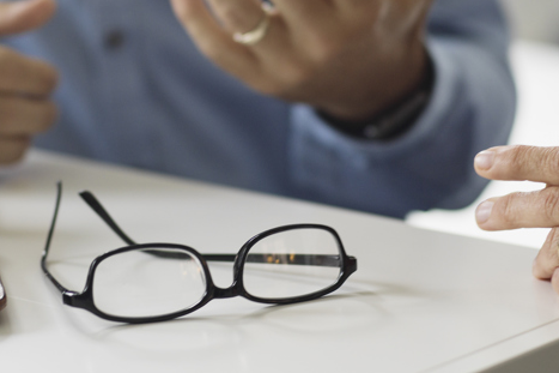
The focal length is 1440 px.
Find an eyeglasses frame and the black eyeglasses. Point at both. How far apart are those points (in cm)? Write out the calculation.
Eyeglasses frame: pixel (193, 253), depth ≈ 64.9 cm
Black eyeglasses: pixel (192, 280), depth ≈ 66.0 cm
Difference across the image ≈ 1.4 cm
Depth difference = 66.0 - 64.9 = 1.1 cm
Total distance = √(difference across the image² + depth difference²) = √(1.4² + 1.1²) = 1.8 cm
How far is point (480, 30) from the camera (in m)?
1.140
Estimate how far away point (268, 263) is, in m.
0.675
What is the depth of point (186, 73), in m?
1.119
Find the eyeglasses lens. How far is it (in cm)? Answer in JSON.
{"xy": [147, 283], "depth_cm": 65.5}
